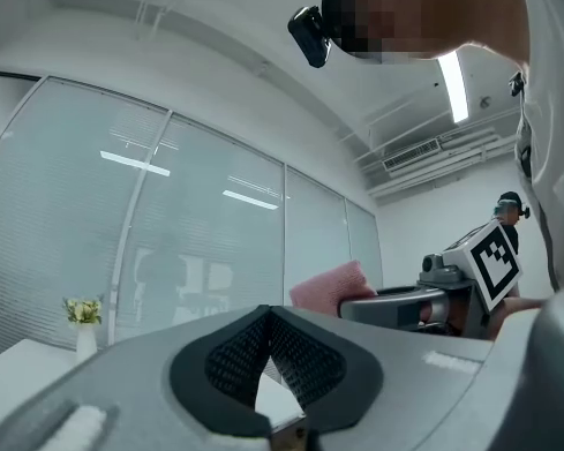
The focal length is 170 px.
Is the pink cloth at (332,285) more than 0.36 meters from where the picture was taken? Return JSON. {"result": false}
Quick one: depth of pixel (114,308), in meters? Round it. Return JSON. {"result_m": 0.6}
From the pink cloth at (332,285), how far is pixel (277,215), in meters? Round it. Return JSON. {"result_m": 1.3}
